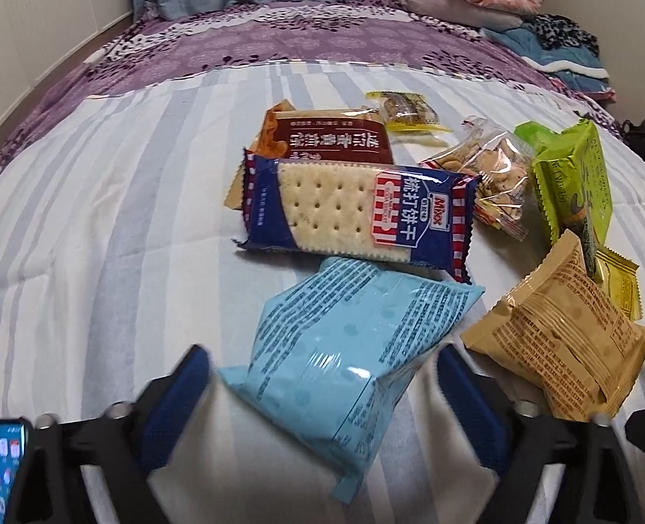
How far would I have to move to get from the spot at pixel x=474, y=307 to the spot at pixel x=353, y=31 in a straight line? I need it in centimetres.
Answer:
83.9
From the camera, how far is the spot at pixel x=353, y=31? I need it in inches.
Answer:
25.8
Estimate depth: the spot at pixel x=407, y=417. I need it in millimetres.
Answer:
115
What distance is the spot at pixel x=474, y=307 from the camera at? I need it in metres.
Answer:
0.145
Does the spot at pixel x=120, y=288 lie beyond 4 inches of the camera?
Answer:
yes
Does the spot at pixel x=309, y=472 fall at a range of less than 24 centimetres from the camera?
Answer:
yes
